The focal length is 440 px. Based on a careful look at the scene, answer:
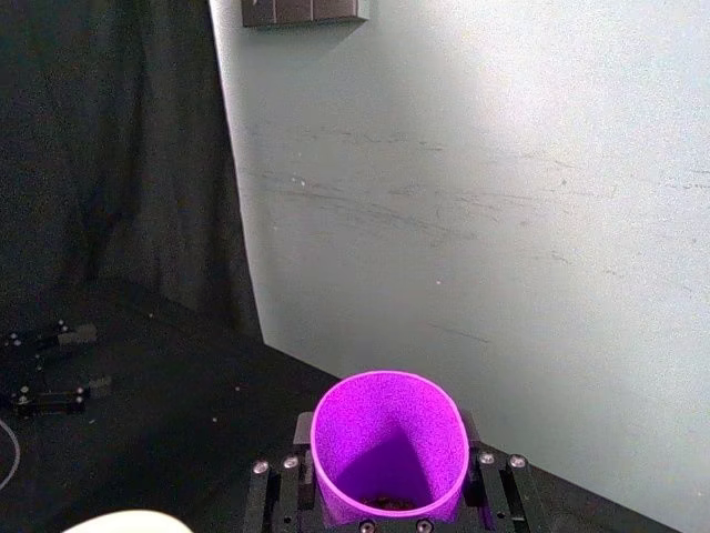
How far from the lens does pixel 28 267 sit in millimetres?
795

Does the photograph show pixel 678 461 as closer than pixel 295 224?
Yes

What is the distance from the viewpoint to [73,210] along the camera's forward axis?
0.825 metres

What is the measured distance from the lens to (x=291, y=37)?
0.818 meters

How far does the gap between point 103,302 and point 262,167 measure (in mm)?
417

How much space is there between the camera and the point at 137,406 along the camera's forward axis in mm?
531

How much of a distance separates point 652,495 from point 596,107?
60.7 centimetres

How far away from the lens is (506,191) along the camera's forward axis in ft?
2.215

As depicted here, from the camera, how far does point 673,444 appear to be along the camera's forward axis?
0.647 meters

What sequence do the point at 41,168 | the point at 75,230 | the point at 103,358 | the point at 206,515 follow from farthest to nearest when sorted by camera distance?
the point at 75,230, the point at 41,168, the point at 103,358, the point at 206,515

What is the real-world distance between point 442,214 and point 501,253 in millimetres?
119

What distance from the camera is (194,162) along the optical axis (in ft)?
3.006

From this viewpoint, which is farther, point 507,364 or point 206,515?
point 507,364

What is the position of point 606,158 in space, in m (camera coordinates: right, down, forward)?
(0.340, -0.147, 0.585)

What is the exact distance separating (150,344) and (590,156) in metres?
0.690

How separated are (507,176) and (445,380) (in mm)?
408

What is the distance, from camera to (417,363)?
34.43 inches

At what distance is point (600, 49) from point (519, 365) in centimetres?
49.0

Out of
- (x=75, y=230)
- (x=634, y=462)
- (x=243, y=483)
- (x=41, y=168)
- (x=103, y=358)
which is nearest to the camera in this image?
(x=243, y=483)

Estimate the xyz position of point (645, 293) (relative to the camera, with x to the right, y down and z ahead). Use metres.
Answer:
(0.408, 0.037, 0.607)

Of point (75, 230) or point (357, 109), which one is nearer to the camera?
point (357, 109)

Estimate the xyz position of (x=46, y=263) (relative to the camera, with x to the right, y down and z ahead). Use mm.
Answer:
(-580, -6, 815)

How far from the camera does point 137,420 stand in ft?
1.680
